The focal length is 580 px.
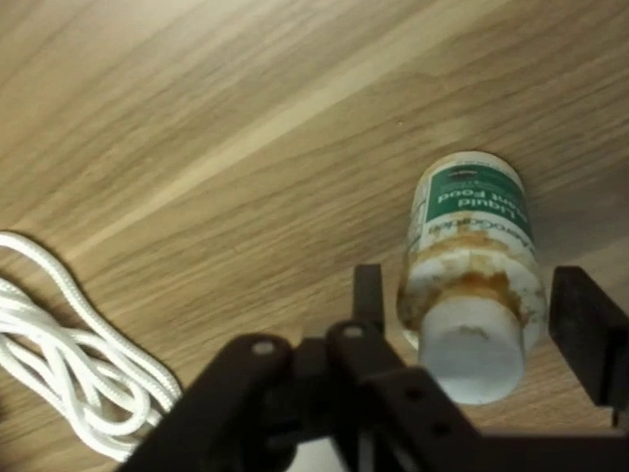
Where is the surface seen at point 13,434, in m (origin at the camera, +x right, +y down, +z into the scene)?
(-0.173, 0.115, 0.358)

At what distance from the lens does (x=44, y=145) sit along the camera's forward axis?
252 millimetres

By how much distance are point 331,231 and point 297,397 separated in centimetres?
13.1

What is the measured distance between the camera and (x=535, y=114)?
19.9 centimetres

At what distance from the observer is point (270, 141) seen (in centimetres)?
22.8

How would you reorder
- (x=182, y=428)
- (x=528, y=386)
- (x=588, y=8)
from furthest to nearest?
(x=528, y=386)
(x=588, y=8)
(x=182, y=428)

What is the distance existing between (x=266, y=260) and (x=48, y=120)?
105 mm

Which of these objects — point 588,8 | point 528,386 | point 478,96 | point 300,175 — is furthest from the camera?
point 528,386

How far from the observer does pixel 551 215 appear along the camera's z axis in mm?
216

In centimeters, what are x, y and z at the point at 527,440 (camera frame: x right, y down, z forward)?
(3.5, 3.4, 9.4)

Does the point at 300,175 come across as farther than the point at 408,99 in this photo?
Yes

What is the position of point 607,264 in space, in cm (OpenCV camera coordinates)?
(11.5, 1.1, 22.1)

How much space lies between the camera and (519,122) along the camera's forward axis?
0.202 m

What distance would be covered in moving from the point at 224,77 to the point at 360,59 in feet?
0.170

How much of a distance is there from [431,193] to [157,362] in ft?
0.585

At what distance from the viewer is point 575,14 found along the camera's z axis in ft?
0.593

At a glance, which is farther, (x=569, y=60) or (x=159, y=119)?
(x=159, y=119)

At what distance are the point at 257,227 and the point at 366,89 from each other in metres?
0.077

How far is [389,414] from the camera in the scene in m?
0.091

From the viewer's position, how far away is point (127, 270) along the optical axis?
0.905 feet

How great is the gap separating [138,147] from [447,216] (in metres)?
0.136

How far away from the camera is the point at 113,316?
293 mm

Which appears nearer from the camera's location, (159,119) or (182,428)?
(182,428)
